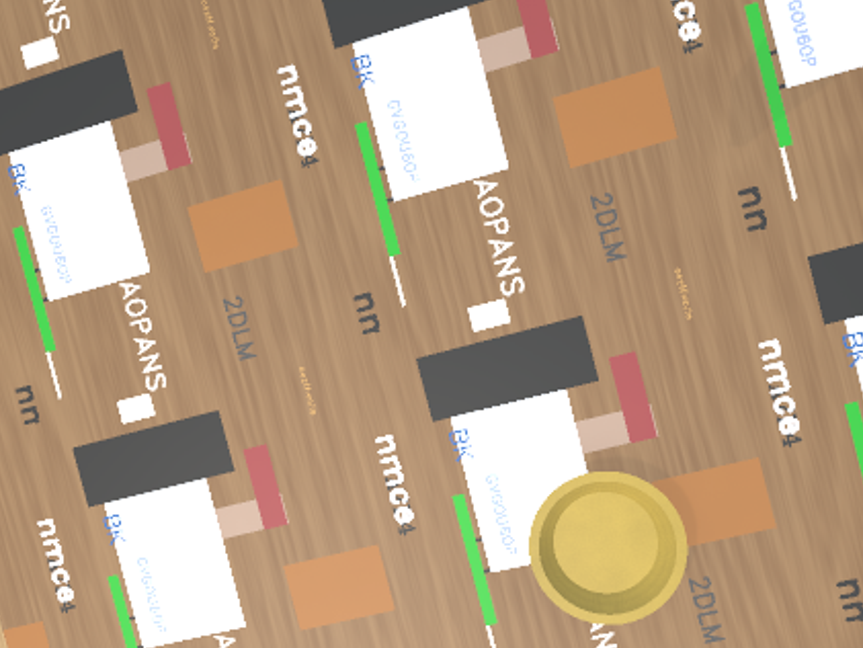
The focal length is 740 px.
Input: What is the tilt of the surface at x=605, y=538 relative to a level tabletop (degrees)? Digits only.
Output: 0
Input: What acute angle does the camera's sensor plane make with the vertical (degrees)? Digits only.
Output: 82
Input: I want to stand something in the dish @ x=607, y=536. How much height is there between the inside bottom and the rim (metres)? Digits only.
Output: 0.008
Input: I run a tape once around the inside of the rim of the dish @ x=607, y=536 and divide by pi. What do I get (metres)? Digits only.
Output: 0.056
